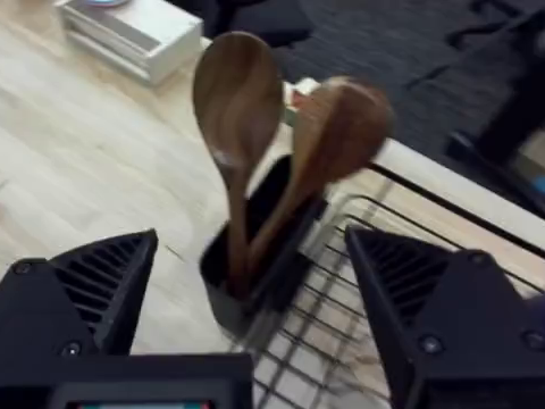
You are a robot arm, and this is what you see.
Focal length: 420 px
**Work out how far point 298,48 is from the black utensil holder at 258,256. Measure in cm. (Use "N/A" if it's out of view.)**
188.4 centimetres

